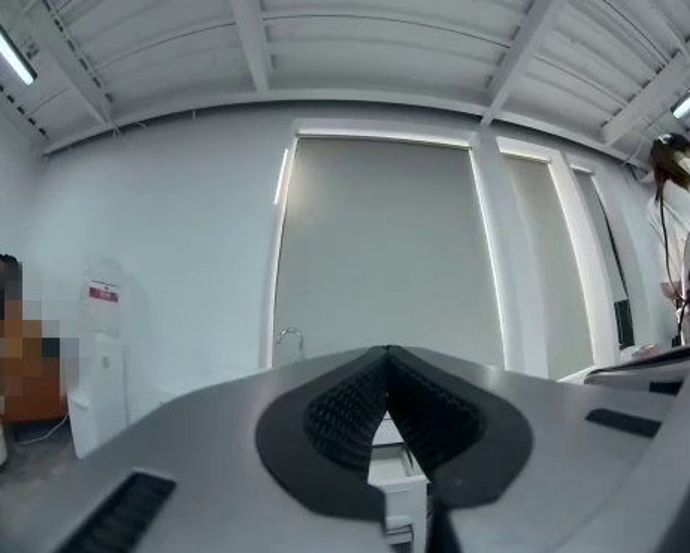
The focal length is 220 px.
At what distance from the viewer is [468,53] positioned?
3.322 ft

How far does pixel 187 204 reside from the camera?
143.7 cm

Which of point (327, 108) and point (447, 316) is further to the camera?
point (327, 108)

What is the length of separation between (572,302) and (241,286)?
96.16 inches

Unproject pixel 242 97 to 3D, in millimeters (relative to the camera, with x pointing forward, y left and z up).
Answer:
(1457, 899, 1396)

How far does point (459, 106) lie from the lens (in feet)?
4.442

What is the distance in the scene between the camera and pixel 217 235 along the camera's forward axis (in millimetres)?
1377

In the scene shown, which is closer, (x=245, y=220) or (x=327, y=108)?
(x=245, y=220)

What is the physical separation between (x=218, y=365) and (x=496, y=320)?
175.8cm

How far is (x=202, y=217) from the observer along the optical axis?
1410 mm

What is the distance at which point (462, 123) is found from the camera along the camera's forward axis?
59.23 inches

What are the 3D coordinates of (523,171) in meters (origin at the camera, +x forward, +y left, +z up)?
(1.547, -1.656, 0.958)

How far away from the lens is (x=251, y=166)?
4.851 ft

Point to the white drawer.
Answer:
(398, 467)

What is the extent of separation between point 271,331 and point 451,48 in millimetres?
2341

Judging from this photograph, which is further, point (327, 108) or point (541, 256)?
point (327, 108)

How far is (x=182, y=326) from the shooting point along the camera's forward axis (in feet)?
4.171

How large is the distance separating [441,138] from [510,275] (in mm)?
1293
